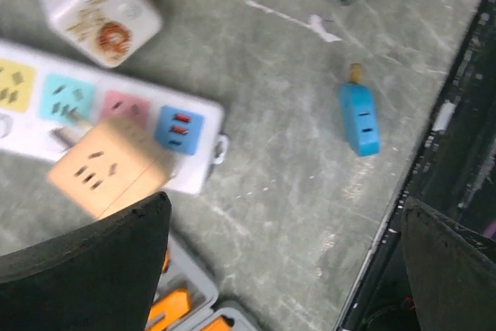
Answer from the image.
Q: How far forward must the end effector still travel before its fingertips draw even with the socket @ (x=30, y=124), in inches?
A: 5in
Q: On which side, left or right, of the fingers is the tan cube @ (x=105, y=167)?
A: left
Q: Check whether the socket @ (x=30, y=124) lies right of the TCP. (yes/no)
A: no
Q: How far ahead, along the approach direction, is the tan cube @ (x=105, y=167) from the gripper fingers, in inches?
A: 3in
